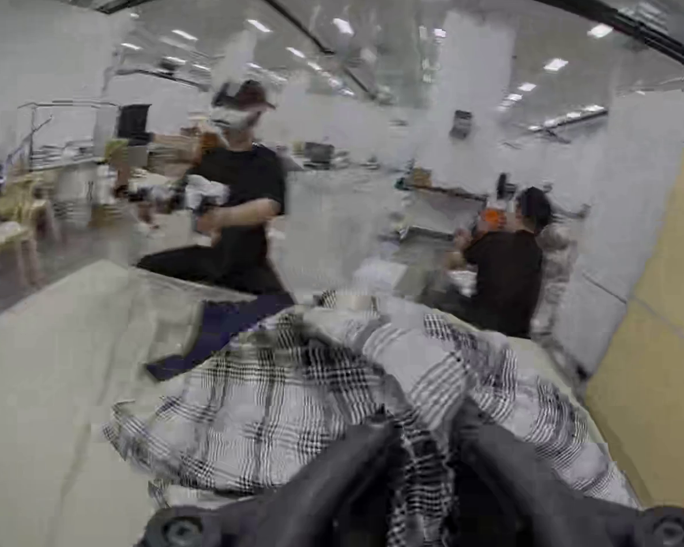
farther from lens, pixel [424, 299] or pixel [188, 319]	pixel [424, 299]
camera-to-pixel [215, 169] distance	130 cm
camera depth of pixel [567, 2]	237 cm
foreground pick, pixel [411, 237] vs pixel [658, 109]	pixel [658, 109]
